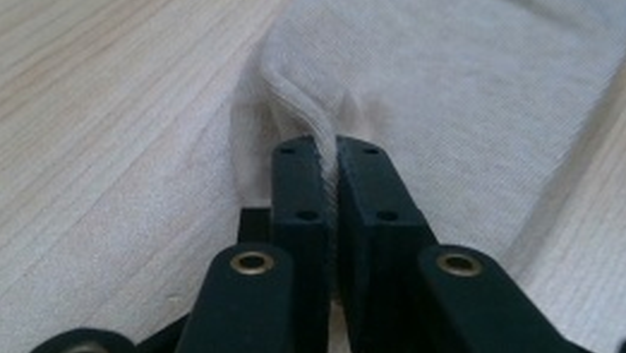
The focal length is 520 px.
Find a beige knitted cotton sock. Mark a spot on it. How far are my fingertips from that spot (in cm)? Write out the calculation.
Where the fingertips would meet: at (318, 186), depth ≈ 11.4 cm
Beige knitted cotton sock: at (444, 49), depth ≈ 14.1 cm
Forward = object depth - fingertip depth = 14.1 - 11.4 = 2.7 cm
Right of the fingertips ≈ 3.7 cm
Down from the fingertips ≈ -3.5 cm
Total distance = sqrt(forward^2 + right^2 + down^2) = sqrt(2.7^2 + 3.7^2 + (-3.5)^2) = 5.8 cm
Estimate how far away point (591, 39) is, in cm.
14.5
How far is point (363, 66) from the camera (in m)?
0.14
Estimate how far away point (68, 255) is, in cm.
12.6
